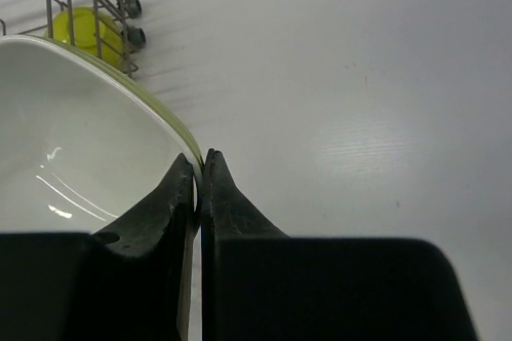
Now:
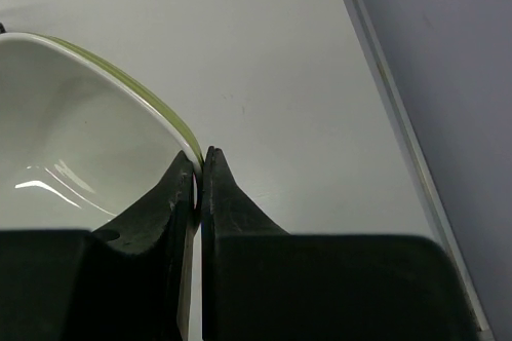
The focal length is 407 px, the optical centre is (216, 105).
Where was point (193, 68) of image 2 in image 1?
[314, 34]
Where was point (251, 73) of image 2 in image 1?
[377, 39]
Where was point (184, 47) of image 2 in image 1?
[305, 13]
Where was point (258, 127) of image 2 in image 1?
[381, 97]
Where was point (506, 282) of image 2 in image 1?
out of view
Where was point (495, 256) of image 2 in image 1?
out of view
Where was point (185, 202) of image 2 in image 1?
on the gripper
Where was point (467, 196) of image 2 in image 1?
out of view
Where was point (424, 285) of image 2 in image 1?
on the gripper
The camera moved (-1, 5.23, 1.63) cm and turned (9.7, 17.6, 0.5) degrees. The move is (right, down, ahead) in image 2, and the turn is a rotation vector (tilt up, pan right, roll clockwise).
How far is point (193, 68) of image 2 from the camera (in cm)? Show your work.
In image 1: (314, 34)
Lens distortion: small
With the camera's turn undone = (314, 34) rotated by (-9.7, -17.6, -0.5) degrees = (186, 105)
Disparity in y = 105 − 68 = 37 px
Pixels from centre = 105 − 105 = 0 px
Depth = (focal length × move down − pixels from centre × move ahead) / disparity = (407 × 5.23 − 0 × 1.63) / 37 = (2128.61 − 0) / 37 = 2128.61 / 37 = 57.5 cm
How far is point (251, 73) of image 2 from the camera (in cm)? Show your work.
In image 1: (377, 39)
Lens distortion: small
With the camera's turn undone = (377, 39) rotated by (-9.7, -17.6, -0.5) degrees = (243, 110)
Disparity in y = 110 − 73 = 37 px
Pixels from centre = 110 − 105 = 5 px
Depth = (focal length × move down − pixels from centre × move ahead) / disparity = (407 × 5.23 − 5 × 1.63) / 37 = (2128.61 − 8.15) / 37 = 2120.46 / 37 = 57.3 cm
